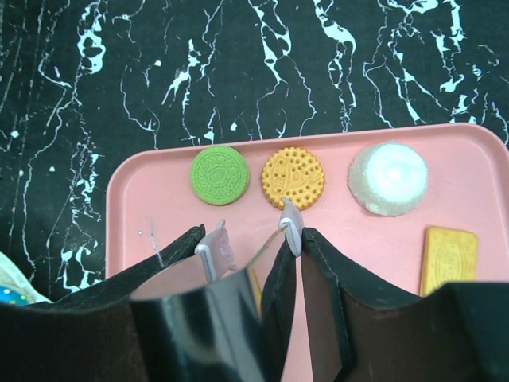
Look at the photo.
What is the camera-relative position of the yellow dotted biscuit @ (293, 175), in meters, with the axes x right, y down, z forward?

[0.018, -0.014, 0.259]

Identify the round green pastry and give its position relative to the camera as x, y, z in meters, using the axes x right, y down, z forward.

[-0.038, -0.017, 0.260]

